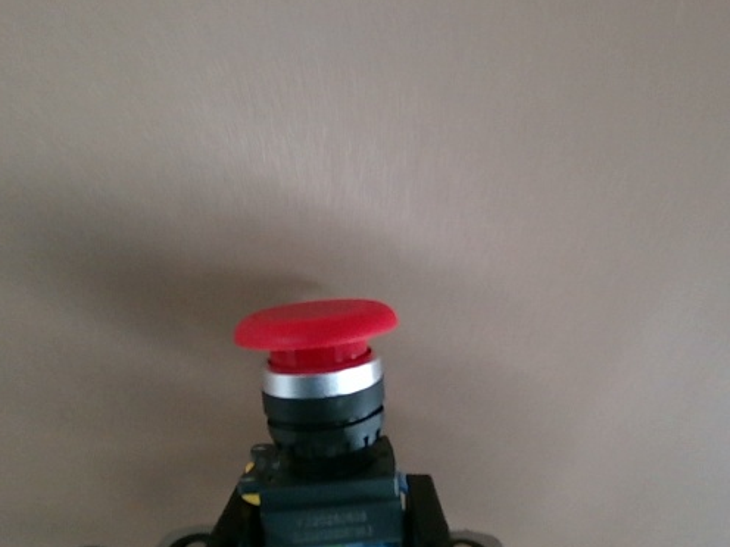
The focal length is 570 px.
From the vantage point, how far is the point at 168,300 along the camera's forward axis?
19.8cm

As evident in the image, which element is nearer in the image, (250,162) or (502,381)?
(250,162)

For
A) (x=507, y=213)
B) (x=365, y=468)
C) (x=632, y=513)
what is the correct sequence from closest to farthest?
(x=365, y=468)
(x=507, y=213)
(x=632, y=513)

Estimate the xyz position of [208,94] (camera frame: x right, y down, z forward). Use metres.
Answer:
(-0.052, -0.059, 0.192)

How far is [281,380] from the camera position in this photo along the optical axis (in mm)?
128

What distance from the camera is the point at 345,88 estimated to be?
198 mm

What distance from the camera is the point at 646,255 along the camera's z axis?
218 mm

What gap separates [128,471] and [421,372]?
0.112 m

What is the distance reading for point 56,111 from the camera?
0.187m

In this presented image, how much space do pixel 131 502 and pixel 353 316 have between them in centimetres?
13.1

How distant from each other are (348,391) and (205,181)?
0.102 meters

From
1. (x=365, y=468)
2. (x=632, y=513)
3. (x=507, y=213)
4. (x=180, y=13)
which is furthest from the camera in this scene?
(x=632, y=513)

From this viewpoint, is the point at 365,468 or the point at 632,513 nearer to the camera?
the point at 365,468

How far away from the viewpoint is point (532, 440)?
0.221 meters

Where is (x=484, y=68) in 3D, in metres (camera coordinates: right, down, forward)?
(0.042, -0.072, 0.203)

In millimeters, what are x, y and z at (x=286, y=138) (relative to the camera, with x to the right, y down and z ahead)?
(-27, -46, 197)

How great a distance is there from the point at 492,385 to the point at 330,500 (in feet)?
0.354

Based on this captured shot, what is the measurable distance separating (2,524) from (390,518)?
6.19 inches

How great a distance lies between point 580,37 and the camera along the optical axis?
0.205m

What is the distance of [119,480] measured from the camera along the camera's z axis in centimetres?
20.3

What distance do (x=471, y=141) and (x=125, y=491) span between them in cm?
17.8

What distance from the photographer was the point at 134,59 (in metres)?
0.189

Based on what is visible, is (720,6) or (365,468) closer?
(365,468)
